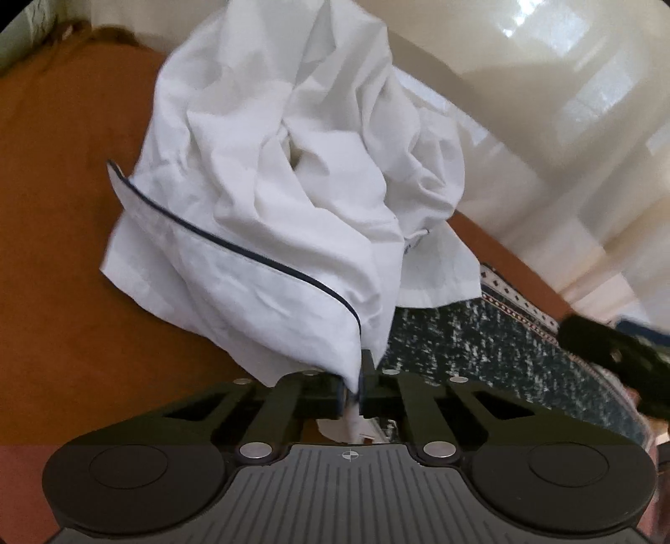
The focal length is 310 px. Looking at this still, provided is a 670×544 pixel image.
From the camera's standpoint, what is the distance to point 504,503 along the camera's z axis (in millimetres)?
40

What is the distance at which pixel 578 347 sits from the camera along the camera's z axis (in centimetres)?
12.0

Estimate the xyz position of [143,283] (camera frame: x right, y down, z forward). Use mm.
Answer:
(-125, -1, 165)

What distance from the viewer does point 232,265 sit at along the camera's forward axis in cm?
12.7

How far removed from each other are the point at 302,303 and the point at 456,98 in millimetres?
331

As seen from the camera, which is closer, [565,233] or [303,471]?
[303,471]

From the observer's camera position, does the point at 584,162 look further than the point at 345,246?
Yes

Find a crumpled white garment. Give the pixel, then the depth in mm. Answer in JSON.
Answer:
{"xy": [284, 201], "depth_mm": 152}

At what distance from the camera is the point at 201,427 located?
2.57 inches

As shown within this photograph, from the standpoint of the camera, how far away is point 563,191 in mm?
352

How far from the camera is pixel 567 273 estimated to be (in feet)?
1.506

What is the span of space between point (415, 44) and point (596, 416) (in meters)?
0.606

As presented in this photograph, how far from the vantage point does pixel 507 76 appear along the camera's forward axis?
0.878ft

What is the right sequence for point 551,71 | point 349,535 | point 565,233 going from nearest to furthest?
point 349,535 → point 551,71 → point 565,233

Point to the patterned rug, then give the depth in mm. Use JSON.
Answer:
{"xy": [481, 347], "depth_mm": 301}

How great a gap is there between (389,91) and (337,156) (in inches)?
3.58

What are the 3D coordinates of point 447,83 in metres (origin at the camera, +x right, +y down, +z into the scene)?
(0.118, -0.236, 0.301)

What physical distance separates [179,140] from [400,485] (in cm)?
18.3

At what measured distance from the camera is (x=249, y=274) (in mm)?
127
